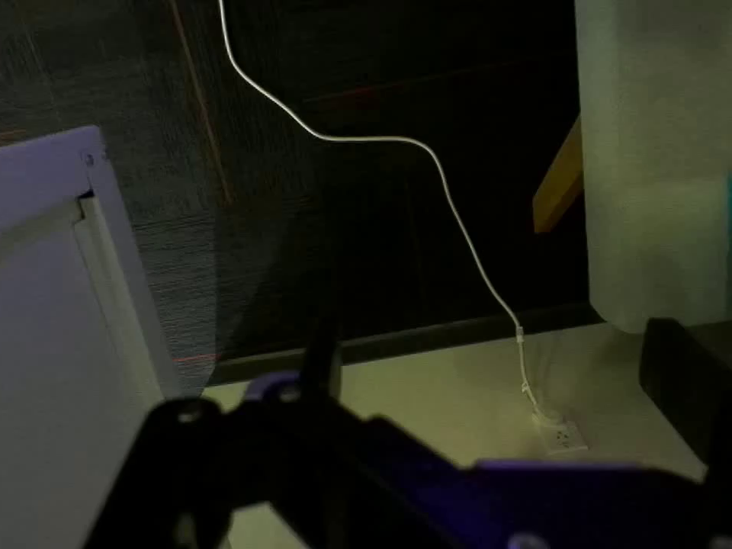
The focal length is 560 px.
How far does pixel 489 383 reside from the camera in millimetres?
1198

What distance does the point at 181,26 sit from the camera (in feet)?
3.94

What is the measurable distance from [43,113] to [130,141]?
195 mm

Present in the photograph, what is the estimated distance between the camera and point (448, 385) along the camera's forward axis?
4.000ft

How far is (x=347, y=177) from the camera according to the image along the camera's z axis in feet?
4.27

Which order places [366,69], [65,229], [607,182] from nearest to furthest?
[65,229], [607,182], [366,69]

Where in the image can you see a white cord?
(380, 139)

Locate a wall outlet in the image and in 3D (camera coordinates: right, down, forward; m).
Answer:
(564, 436), at (0.355, 0.290, 0.988)

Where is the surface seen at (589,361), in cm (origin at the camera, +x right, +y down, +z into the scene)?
(48.1, 18.7, 119.1)

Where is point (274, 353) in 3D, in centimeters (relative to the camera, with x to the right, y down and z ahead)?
(-23.8, 20.8, 147.6)

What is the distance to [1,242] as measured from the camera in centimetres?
27.5

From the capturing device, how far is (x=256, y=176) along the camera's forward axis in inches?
51.55

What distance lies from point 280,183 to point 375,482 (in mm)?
1270

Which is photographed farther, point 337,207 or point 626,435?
point 337,207

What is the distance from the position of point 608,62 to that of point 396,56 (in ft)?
1.69

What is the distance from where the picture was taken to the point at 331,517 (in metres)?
0.10

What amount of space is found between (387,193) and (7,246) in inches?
42.23

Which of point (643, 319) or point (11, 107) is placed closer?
point (643, 319)

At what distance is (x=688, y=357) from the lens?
13.5cm
